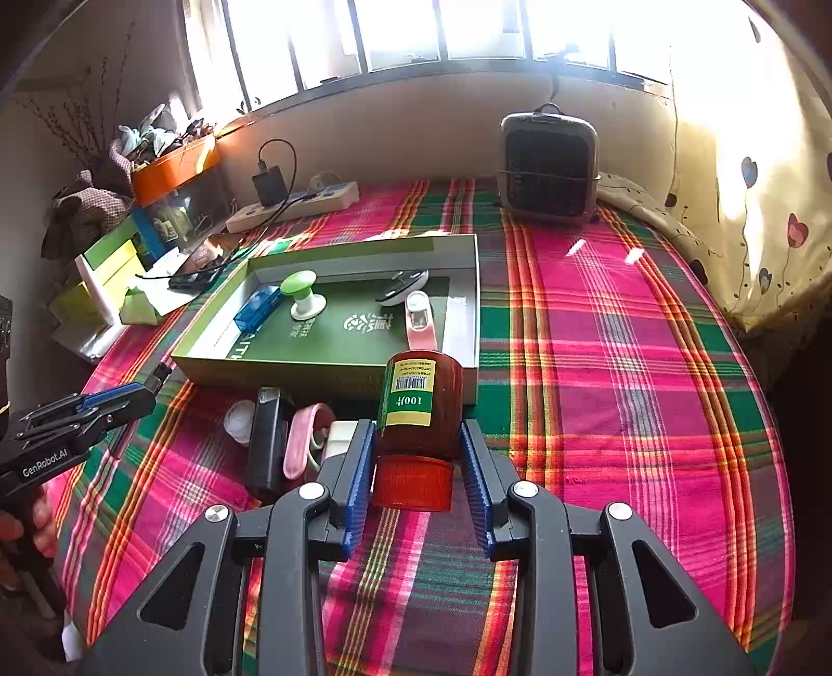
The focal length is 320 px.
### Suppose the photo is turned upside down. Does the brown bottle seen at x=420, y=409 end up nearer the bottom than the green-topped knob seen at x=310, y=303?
no

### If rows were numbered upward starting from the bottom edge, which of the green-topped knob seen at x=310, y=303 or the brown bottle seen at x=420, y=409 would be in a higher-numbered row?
the green-topped knob

